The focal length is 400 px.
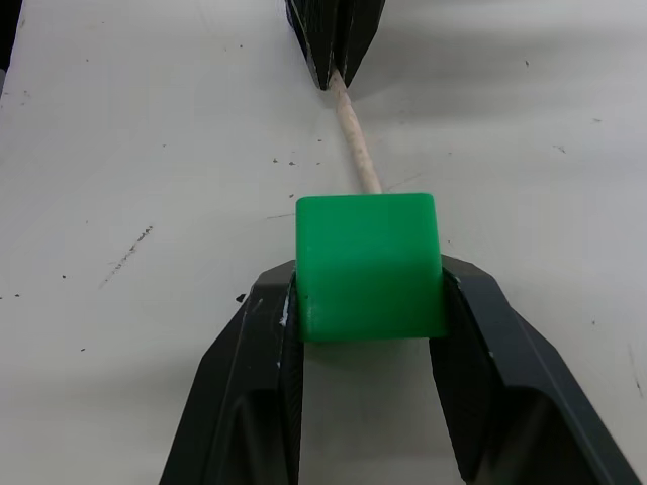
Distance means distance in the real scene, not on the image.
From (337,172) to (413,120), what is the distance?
2.9 cm

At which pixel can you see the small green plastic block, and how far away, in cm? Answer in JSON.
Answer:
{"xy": [369, 265], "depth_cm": 7.8}

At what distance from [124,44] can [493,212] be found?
12.7 cm

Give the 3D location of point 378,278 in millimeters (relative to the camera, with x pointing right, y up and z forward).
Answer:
(11, -8, 77)

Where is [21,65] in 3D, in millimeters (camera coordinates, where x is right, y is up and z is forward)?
(-95, 55, 124)

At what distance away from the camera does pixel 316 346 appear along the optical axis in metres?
0.09

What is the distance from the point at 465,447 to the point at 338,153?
0.08 metres

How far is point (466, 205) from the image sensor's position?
0.355ft

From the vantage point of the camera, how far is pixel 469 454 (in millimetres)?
66

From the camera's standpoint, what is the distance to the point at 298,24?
0.11 metres

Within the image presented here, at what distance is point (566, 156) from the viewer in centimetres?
11.5

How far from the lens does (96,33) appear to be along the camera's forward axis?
5.14 inches

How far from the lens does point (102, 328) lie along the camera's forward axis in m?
0.10

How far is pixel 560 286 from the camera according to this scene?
0.10 m

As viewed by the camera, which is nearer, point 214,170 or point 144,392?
point 144,392

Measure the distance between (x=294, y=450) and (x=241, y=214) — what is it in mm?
60

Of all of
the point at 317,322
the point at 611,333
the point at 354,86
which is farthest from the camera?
the point at 354,86

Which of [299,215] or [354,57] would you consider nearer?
[299,215]
